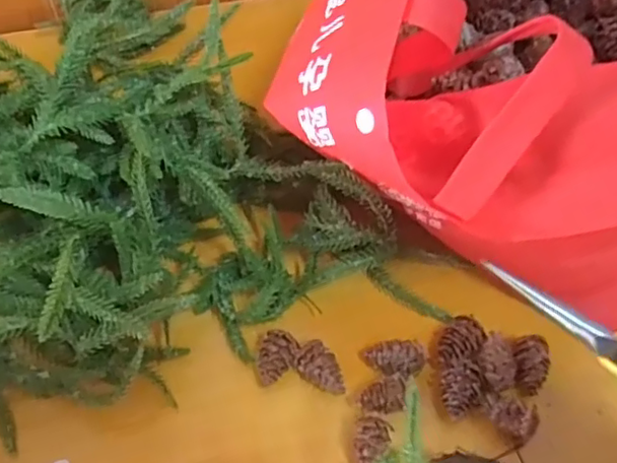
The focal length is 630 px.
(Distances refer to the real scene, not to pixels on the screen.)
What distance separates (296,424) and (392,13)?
238mm

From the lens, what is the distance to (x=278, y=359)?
380mm

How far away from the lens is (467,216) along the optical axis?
31.7 centimetres

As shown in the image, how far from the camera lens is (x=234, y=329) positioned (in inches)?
15.89

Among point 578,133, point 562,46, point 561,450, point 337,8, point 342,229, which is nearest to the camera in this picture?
point 562,46

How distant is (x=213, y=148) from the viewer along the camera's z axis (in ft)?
1.375

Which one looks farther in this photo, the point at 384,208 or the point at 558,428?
the point at 558,428

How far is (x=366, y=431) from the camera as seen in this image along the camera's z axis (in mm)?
354

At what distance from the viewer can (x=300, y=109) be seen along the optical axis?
1.128 ft

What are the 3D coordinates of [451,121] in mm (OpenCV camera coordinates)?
(73, -56, 326)

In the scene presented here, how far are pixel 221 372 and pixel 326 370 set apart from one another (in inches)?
2.65

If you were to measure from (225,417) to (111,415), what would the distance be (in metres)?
0.069

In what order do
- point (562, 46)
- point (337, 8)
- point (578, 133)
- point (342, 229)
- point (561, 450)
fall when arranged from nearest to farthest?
point (562, 46) → point (578, 133) → point (337, 8) → point (342, 229) → point (561, 450)

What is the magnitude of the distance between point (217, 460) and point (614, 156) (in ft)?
0.875

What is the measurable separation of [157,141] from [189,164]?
0.030 meters

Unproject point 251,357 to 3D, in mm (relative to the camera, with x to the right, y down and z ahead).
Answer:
(-36, 80, 396)

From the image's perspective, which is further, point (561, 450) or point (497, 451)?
point (561, 450)

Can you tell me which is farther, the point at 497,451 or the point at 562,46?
the point at 497,451

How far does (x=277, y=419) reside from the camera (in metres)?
0.379

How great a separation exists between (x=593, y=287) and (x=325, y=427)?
18.3 centimetres

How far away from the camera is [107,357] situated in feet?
1.182

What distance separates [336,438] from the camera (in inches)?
14.68

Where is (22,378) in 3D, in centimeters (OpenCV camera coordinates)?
(-16.9, 8.7, 36.2)
